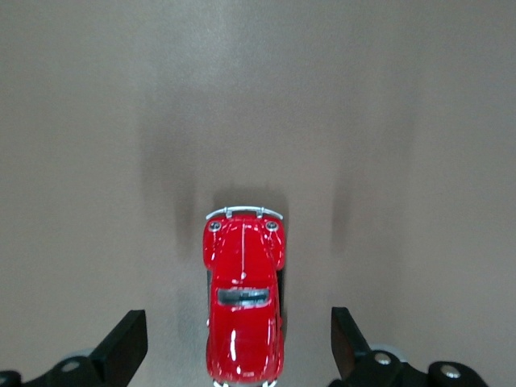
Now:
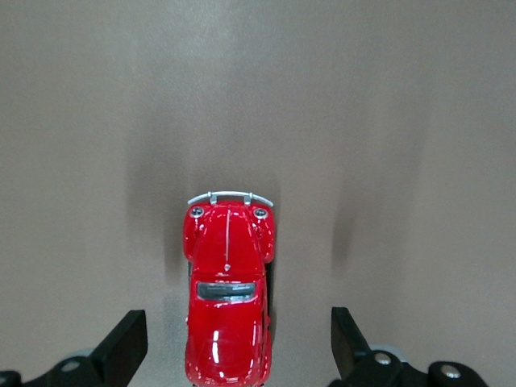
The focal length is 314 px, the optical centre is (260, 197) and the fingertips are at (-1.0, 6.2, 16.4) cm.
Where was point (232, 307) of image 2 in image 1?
[248, 310]
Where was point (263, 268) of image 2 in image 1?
[275, 275]
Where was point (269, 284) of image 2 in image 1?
[280, 288]
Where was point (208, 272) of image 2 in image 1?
[226, 280]
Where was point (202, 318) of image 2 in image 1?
[222, 320]
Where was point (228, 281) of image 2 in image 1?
[244, 288]
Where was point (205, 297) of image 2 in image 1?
[224, 302]
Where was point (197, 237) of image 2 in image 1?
[216, 248]
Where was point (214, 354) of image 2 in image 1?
[232, 352]
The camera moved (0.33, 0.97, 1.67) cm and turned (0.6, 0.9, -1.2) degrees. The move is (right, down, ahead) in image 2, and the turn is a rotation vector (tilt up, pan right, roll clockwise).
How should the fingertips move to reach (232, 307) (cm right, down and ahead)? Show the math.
Match in image 1: (248, 310)
Lens distortion: small
Corrected for the turn = (248, 310) rotated by (-0.6, -0.9, 1.2) degrees = (241, 313)
Parallax in x = 241 - 232 = 9 px, too small to triangulate
Estimated depth ~ 14.6 cm
Right of the camera = (x - centre x) * depth / focal length = (232 - 260) * 14.6 / 314 = -1.3 cm
Down from the camera = (y - centre y) * depth / focal length = (307 - 197) * 14.6 / 314 = 5.1 cm
From the fingertips = (right, down, depth) - fingertips = (-1.3, 5.1, 14.6) - (-1.0, 6.2, 16.4) = (-0.3, -1.1, -1.8) cm
Would the fingertips close on that exact spot? maybe
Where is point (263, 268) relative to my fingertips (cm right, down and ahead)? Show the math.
Match in image 1: (275, 275)
Lens distortion: small
Corrected for the turn = (275, 275) rotated by (-0.6, -0.9, 1.2) degrees = (268, 279)
Parallax in y = 279 - 268 = 11 px
Pixels from centre = 279 - 197 = 82 px
Depth = (focal length * move down - pixels from centre * move ahead) / parallax = (314 * 0.97 - 82 * 1.67) / 11 = (304.58 - 136.94) / 11 = 167.64 / 11 = 15.2 cm
Right of the camera = (x - centre x) * depth / focal length = (263 - 260) * 15.2 / 314 = 0.1 cm
Down from the camera = (y - centre y) * depth / focal length = (268 - 197) * 15.2 / 314 = 3.4 cm
From the fingertips = (right, down, depth) - fingertips = (0.1, 3.4, 15.2) - (-1.0, 6.2, 16.4) = (1.1, -2.8, -1.2) cm
Would the fingertips close on that exact spot? no
